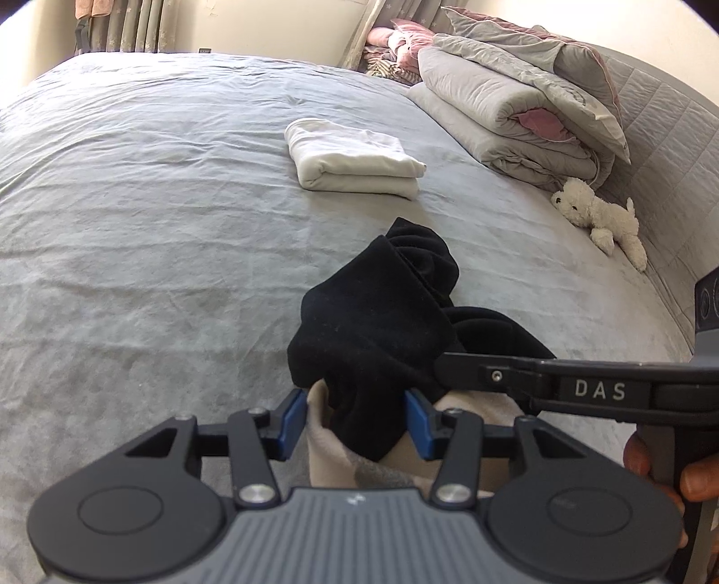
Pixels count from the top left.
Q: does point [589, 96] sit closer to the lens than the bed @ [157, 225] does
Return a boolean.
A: false
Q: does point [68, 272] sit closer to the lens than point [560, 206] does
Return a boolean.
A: true
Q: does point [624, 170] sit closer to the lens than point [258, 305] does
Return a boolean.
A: false
